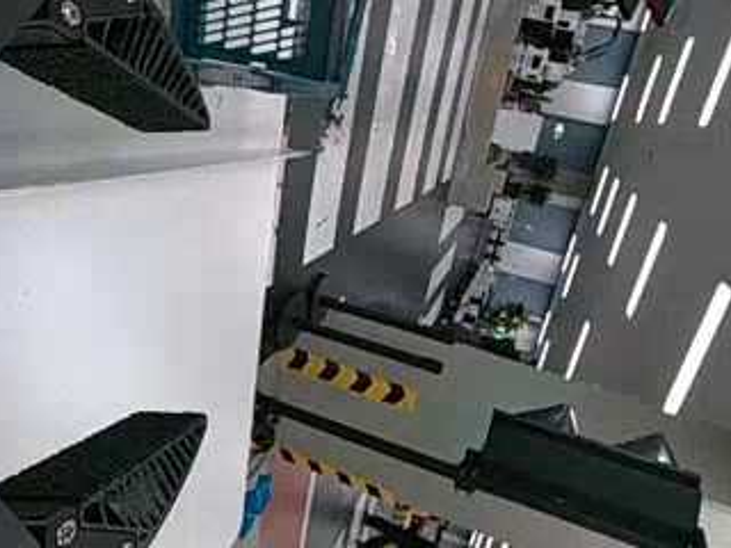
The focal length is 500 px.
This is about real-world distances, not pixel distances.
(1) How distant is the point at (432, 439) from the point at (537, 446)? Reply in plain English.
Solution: Measured point to point, the point at (537, 446) and the point at (432, 439) are 0.98 m apart.
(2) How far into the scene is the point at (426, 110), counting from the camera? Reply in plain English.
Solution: From where the picture was taken, the point at (426, 110) is about 4.28 m away.
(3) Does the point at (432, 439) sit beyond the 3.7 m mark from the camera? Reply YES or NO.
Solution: NO
